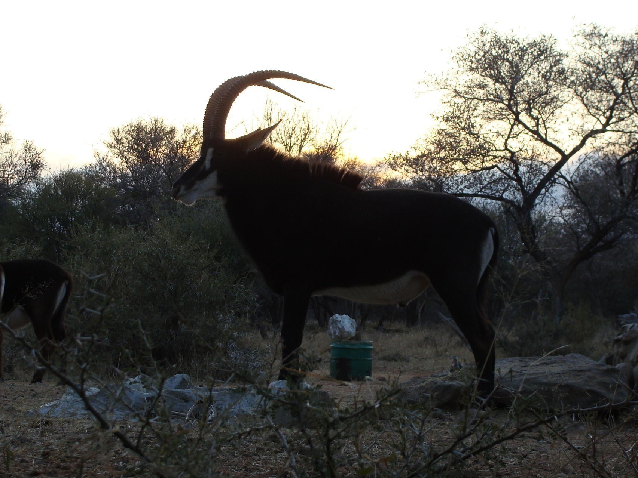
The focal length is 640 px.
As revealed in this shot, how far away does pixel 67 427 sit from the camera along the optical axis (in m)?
3.48

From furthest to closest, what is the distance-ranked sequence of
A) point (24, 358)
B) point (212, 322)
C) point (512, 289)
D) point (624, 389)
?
point (212, 322) > point (624, 389) > point (512, 289) > point (24, 358)

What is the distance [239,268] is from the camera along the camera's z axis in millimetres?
15326

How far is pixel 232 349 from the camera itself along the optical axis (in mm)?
8723

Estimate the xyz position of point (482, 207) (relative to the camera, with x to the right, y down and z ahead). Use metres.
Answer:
(5.49, -1.07, 21.39)

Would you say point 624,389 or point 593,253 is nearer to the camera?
point 624,389

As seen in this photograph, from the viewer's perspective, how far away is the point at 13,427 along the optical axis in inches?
130

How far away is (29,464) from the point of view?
2.65 metres

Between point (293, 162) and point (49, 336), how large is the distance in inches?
137

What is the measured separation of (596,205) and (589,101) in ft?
10.4

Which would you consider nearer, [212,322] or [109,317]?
[109,317]

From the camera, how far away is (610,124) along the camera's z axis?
19.0 metres

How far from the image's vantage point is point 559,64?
19.7m

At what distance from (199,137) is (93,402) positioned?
23390 millimetres

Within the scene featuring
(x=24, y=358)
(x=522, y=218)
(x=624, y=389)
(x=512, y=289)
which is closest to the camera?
(x=24, y=358)

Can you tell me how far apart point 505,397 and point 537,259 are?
14797mm

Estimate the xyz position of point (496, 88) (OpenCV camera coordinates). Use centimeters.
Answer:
(561, -475, 2009)

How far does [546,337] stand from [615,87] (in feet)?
34.0

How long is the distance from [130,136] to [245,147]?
2653cm

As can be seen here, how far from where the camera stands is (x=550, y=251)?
2454 centimetres

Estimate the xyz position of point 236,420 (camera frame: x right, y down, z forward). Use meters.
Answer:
(-0.45, 0.99, 3.49)

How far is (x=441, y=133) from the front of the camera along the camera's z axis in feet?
66.6

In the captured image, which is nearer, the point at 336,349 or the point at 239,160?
the point at 239,160
